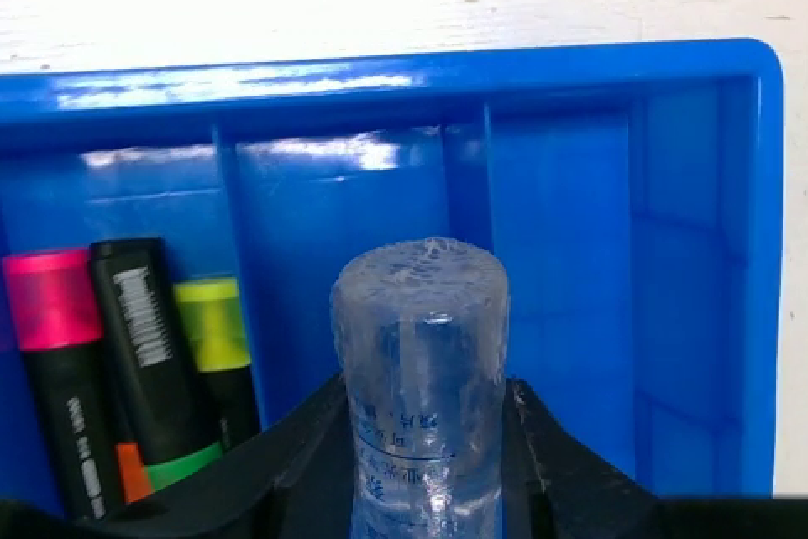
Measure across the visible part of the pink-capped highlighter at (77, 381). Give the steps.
Actual span: about 2.5 cm
Opposite edges: (32, 391), (106, 376)
Apparent span = sqrt((106 - 32)^2 + (391 - 376)^2) = 76 px
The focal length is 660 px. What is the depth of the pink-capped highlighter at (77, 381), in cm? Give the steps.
Depth = focal length * actual span / apparent span = 660 * 2.5 / 76 = 21.7 cm
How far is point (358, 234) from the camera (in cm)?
26.2
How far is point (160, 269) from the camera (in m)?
0.228
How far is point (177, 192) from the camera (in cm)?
24.2
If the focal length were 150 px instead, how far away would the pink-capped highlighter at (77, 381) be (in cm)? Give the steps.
Depth = focal length * actual span / apparent span = 150 * 2.5 / 76 = 4.9 cm
